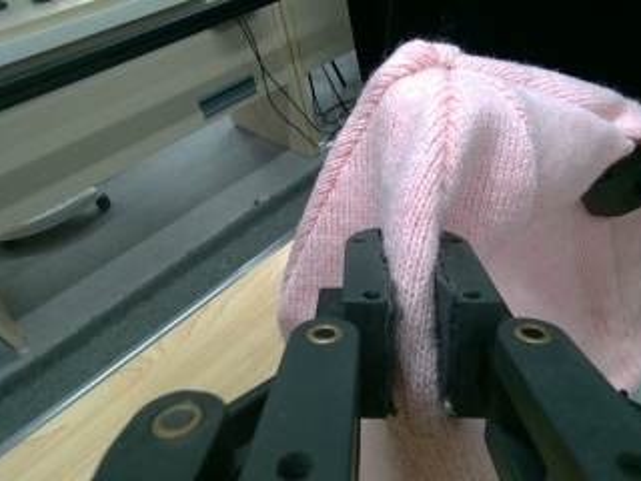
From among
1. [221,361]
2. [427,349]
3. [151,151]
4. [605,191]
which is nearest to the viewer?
[427,349]

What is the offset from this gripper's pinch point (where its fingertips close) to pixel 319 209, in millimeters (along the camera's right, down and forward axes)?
(-20, -18, 35)

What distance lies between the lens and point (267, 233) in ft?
4.808

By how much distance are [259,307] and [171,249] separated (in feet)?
3.745

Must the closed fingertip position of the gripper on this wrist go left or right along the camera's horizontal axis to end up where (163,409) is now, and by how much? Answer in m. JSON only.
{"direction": "left", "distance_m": 0.041}

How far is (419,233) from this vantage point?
94 millimetres

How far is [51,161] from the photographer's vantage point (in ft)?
3.868

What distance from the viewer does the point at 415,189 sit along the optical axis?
0.099 metres

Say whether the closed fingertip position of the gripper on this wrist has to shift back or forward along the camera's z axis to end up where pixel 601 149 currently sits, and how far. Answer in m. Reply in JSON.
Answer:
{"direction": "forward", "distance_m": 0.029}

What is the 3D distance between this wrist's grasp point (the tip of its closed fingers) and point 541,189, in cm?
6.4

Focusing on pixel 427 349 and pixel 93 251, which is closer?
pixel 427 349

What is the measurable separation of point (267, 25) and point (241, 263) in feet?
2.543

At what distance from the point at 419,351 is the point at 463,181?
4.7cm

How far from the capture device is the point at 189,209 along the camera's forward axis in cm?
165.2

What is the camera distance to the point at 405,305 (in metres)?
0.091

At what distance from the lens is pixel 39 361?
4.118ft

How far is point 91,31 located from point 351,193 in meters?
1.208

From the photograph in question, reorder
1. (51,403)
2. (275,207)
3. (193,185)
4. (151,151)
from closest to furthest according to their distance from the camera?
(51,403) < (151,151) < (275,207) < (193,185)

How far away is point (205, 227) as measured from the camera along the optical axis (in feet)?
5.097

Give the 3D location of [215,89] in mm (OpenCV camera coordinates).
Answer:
(-327, -476, 1399)

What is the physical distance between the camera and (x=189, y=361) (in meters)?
0.417

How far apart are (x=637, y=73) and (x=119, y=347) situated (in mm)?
1523

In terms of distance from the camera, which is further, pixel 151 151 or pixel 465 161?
pixel 151 151

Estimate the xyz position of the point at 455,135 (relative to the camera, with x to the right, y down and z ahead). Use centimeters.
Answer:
(3.3, -2.6, 10.3)

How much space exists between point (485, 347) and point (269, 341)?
353 mm

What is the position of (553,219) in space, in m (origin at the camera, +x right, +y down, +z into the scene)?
(0.093, -0.008, 0.165)

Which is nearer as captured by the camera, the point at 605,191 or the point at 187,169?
the point at 605,191
